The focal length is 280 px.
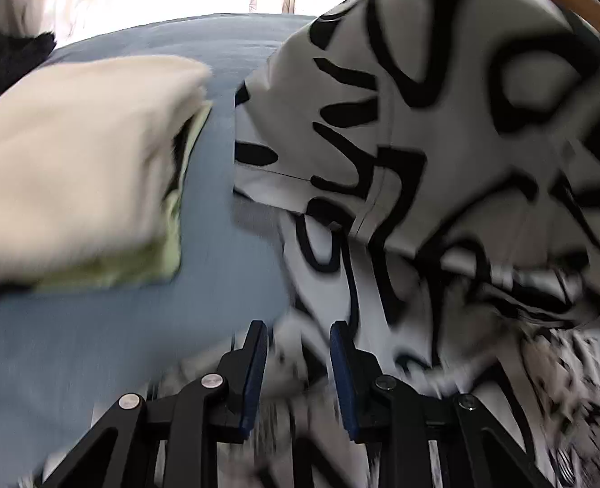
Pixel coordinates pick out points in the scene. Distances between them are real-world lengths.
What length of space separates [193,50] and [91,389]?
0.539 m

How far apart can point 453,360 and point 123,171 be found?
0.268m

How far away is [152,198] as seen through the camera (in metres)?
0.149

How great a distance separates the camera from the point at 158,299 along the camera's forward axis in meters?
0.183

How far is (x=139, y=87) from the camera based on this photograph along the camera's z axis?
19.2 centimetres

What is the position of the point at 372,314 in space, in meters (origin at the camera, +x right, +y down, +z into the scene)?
(0.053, 0.051, 0.194)

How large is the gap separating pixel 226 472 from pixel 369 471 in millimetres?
93

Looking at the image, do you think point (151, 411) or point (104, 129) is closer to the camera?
point (151, 411)

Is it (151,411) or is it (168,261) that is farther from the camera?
(168,261)

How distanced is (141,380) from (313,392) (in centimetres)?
11.6

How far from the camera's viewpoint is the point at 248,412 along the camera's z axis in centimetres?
6.8

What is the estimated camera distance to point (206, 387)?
7.0 centimetres

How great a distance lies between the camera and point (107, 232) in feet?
0.370

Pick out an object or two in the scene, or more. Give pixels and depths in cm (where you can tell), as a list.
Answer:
- large garment (453, 134)
- blue bed (215, 270): 20.6 cm

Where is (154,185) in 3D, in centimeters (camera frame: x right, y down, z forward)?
(-8.9, -3.7, 15.1)

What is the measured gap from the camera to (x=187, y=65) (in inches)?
9.02

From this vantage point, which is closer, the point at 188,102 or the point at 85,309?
the point at 85,309

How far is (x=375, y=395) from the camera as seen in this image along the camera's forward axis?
0.071 m
